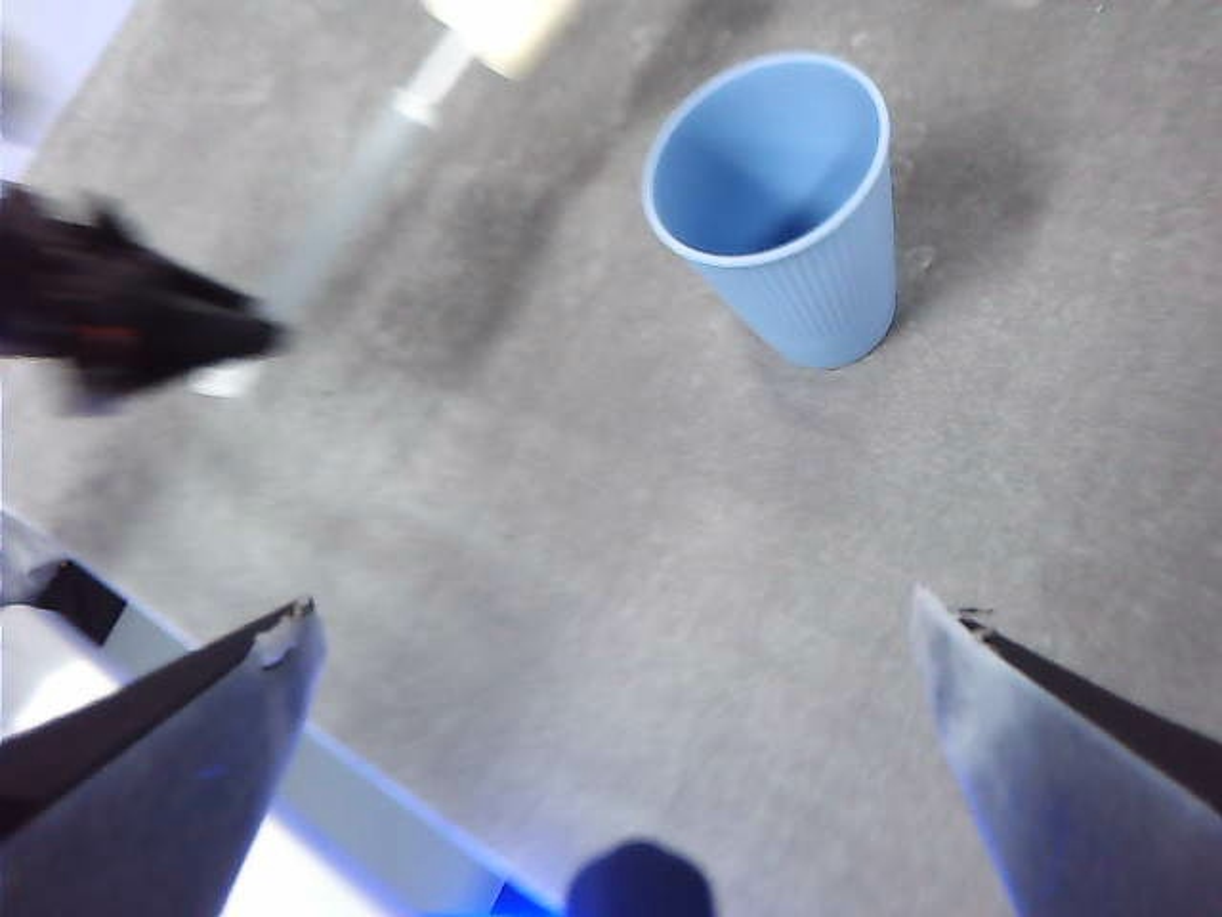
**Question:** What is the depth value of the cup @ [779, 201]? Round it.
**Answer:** 35 cm

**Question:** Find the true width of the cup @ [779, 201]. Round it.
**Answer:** 8 cm

